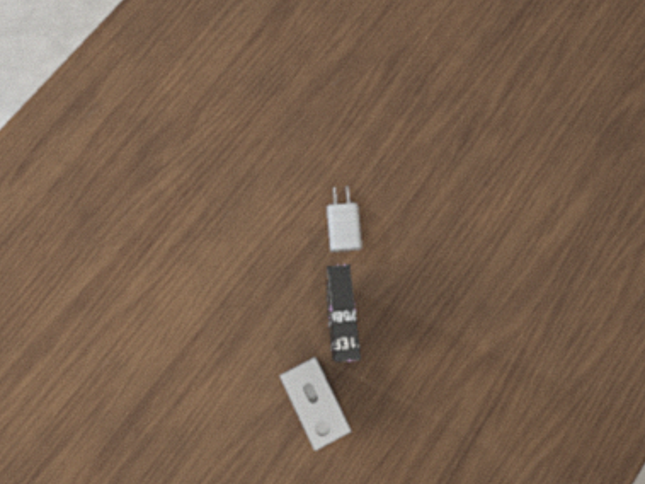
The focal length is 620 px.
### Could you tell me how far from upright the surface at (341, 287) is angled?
90 deg.

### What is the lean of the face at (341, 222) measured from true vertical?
89 deg.

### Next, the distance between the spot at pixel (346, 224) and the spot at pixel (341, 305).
15.0 centimetres.

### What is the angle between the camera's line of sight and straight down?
10 deg.

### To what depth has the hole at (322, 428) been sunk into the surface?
0.5 centimetres.

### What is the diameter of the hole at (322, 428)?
1.2 centimetres.

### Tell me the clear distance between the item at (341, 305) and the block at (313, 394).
1.2 centimetres.

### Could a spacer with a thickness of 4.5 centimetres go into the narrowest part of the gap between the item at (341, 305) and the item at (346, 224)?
No.

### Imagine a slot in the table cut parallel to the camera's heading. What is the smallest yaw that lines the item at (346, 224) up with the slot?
7 deg.

